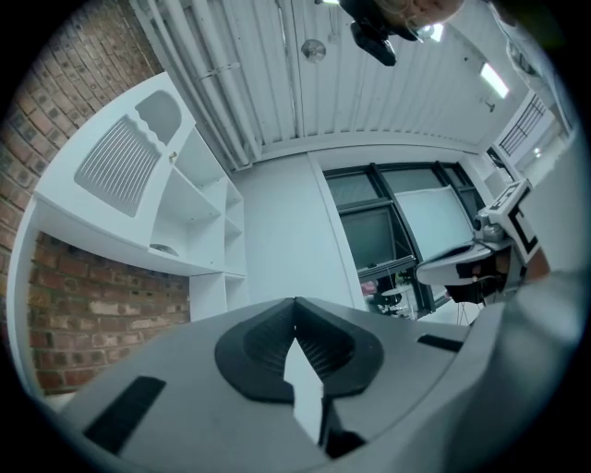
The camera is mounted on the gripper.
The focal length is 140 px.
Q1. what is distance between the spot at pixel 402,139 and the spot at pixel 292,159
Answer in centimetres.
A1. 178.2 cm.

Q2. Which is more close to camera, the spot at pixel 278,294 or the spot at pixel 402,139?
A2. The spot at pixel 278,294.

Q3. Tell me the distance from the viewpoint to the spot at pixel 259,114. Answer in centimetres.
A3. 127.6 cm.

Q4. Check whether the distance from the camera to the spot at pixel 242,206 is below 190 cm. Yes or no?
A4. Yes.

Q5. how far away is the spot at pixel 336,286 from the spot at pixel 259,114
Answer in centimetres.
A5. 195.7 cm.

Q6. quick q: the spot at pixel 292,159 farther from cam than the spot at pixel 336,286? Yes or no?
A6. Yes.

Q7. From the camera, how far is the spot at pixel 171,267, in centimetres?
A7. 42.6 cm.

